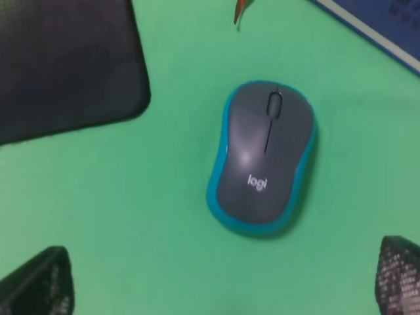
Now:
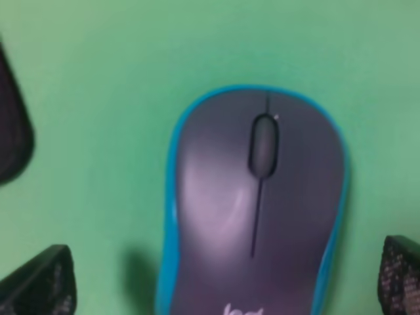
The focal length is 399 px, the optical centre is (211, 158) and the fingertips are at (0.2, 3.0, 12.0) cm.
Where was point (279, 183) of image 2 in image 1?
[281, 123]
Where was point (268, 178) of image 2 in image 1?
[275, 119]
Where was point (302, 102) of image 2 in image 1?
[294, 90]
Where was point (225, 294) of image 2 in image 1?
[248, 171]
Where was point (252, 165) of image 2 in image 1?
[268, 112]
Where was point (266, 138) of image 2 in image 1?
[276, 101]
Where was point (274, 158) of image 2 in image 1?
[279, 110]
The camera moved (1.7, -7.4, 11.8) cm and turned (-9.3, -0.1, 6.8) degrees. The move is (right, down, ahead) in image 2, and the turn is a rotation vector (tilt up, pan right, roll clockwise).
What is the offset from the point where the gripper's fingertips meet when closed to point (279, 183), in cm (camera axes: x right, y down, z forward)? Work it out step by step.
Match in image 1: (281, 123)
Lens distortion: small
Corrected for the turn = (281, 123) rotated by (9.3, 0.1, -6.8) degrees = (275, 48)
Shift in y = 48 - 183 = -135 px
Pixels from centre = 48 - 158 = -110 px
Depth = (focal length * move down - pixels from centre * move ahead) / shift = (399 * (-7.4) - (-110) * 11.8) / (-135) = (-2952.6 - (-1298)) / (-135) = -1654.6 / (-135) = 12.3 cm
Right of the camera = (x - centre x) * depth / focal length = (279 - 211) * 12.3 / 399 = 2.1 cm
Down from the camera = (y - centre y) * depth / focal length = (183 - 158) * 12.3 / 399 = 0.8 cm
Offset = (right, down, depth) - fingertips = (2.1, 0.8, 12.3) - (0.2, 3.0, 12.0) = (1.9, -2.2, 0.3) cm
If I closed now, would that point be between the fingertips? no
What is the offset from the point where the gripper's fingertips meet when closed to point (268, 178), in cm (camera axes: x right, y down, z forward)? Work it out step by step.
Match in image 1: (275, 119)
Lens distortion: small
Corrected for the turn = (275, 119) rotated by (9.3, 0.1, -6.8) degrees = (269, 44)
Shift in y = 44 - 178 = -134 px
Pixels from centre = 44 - 158 = -114 px
Depth = (focal length * move down - pixels from centre * move ahead) / shift = (399 * (-7.4) - (-114) * 11.8) / (-134) = (-2952.6 - (-1345.2)) / (-134) = -1607.4 / (-134) = 12.0 cm
Right of the camera = (x - centre x) * depth / focal length = (268 - 211) * 12.0 / 399 = 1.7 cm
Down from the camera = (y - centre y) * depth / focal length = (178 - 158) * 12.0 / 399 = 0.6 cm
Offset = (right, down, depth) - fingertips = (1.7, 0.6, 12.0) - (0.2, 3.0, 12.0) = (1.5, -2.4, 0.0) cm
If I closed now, would that point be between the fingertips? no
